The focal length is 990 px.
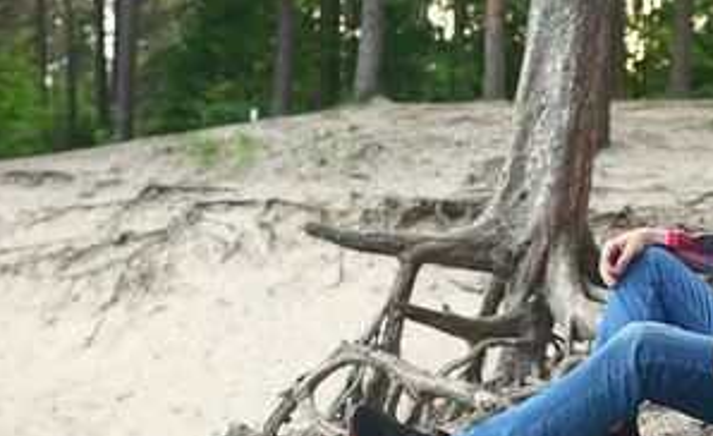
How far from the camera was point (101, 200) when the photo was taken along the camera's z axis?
11.2 m

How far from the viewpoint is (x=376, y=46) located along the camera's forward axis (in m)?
15.9

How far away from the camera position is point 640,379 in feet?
9.04

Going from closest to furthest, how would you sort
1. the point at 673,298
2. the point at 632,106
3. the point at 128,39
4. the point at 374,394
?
the point at 673,298 → the point at 374,394 → the point at 632,106 → the point at 128,39

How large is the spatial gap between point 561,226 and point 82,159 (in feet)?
33.2

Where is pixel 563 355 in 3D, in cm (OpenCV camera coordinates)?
(94, 62, 448)

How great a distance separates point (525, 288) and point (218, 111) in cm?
1610

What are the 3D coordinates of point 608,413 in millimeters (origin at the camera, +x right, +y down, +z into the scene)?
(704, 542, 2765)

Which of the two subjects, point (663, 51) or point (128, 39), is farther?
point (663, 51)

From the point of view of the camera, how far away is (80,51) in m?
32.5

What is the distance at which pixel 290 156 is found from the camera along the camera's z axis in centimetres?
1205

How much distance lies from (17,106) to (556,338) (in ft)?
66.3

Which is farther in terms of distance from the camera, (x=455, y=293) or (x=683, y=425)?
(x=455, y=293)

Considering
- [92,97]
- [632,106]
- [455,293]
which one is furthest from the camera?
[92,97]

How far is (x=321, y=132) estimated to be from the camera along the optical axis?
12.9 meters

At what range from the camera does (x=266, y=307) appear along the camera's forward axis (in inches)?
339

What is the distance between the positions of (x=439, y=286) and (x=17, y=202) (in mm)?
5782

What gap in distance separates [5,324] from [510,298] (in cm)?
586

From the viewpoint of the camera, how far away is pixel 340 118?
13.8m

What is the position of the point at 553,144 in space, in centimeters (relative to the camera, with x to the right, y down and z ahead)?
(100, -37, 500)

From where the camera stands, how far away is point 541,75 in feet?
16.8

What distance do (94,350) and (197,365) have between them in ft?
3.46

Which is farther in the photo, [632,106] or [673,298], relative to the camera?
[632,106]
